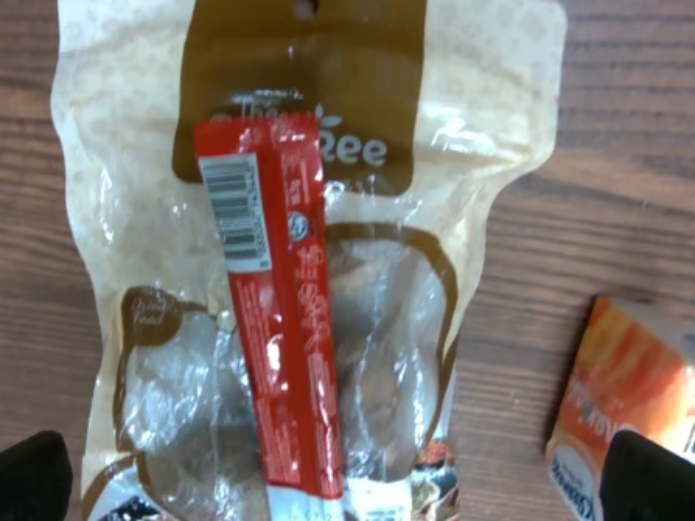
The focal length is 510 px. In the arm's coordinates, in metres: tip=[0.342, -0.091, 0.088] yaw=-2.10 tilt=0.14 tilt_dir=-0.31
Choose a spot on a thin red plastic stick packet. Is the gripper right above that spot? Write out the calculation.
Thin red plastic stick packet: at (286, 311)
Going straight down, the gripper lands at: (330, 332)
Gap right in the image: about -0.013 m
Gap up in the image: about 0.006 m
Image right, in the arm's axes = (cos(yaw), sin(yaw)) = (cos(-2.10), sin(-2.10)) = (-0.505, -0.863)
Image up, in the arm's axes = (-sin(yaw), cos(yaw)) = (0.863, -0.505)
Move = gap right * image right + gap up * image up = -0.013 * (-0.505, -0.863) + 0.006 * (0.863, -0.505) = (0.012, 0.008) m
New position = tip + move = (0.342, -0.091) + (0.012, 0.008) = (0.354, -0.083) m
Length of the move = sqrt(0.012^2 + 0.008^2) = 0.014 m
Lined up (within 0.02 m)? 0.014 < 0.02, so yes
